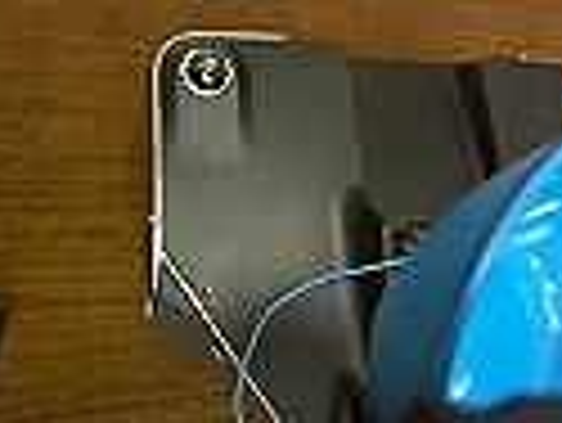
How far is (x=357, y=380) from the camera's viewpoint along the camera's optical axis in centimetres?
13.7

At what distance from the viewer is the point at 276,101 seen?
1.549 feet

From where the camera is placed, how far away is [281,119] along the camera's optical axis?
468mm

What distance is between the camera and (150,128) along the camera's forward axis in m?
0.487

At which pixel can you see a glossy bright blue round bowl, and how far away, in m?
(546, 281), 0.169 m

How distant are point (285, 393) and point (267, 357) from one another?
3.9cm

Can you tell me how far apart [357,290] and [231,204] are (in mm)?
162

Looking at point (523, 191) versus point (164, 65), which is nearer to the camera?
point (523, 191)

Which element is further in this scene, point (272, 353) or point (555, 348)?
point (272, 353)

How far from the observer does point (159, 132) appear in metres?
0.439

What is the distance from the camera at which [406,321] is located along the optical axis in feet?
0.444

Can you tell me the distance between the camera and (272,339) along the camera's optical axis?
1.347 feet

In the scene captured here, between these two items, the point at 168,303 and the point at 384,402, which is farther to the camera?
the point at 168,303

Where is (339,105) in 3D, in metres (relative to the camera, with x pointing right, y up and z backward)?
(0.070, 0.127, -0.486)

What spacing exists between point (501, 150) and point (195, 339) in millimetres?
442

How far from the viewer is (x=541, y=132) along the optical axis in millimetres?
545

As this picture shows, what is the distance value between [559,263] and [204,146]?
35.3 centimetres

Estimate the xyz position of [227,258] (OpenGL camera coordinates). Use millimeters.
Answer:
(-55, -49, -422)
